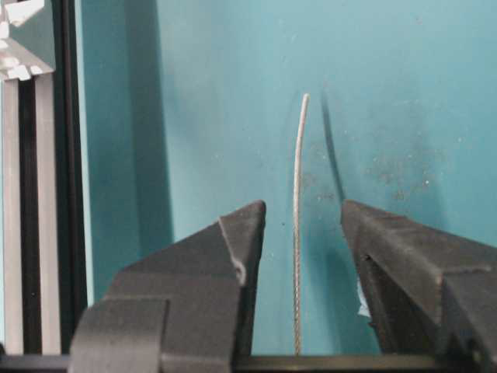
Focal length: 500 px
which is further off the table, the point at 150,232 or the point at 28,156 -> The point at 28,156
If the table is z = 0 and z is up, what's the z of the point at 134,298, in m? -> 0.123 metres
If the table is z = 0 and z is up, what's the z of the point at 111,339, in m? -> 0.130 metres
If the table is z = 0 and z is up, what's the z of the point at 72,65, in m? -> 0.022 metres
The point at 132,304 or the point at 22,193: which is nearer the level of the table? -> The point at 22,193
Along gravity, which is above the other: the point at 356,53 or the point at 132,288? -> The point at 132,288
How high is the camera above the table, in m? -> 0.190 metres
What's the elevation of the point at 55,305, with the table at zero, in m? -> 0.037 metres
